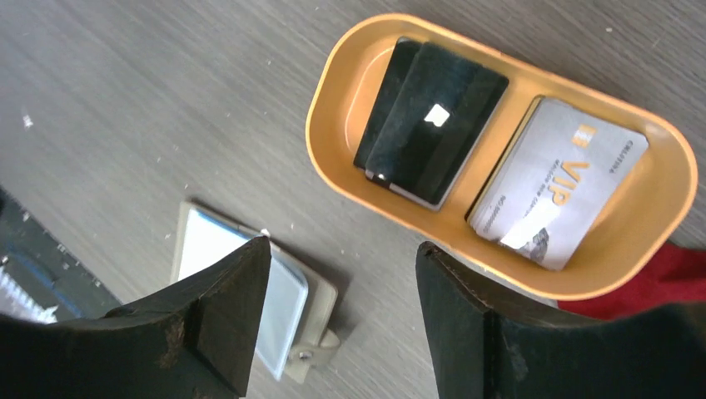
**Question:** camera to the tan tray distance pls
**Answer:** 18.5 centimeters from the camera.

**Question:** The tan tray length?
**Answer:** It measures roughly 18.8 centimeters.

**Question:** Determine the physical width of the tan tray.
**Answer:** Around 10.1 centimeters, I'd say.

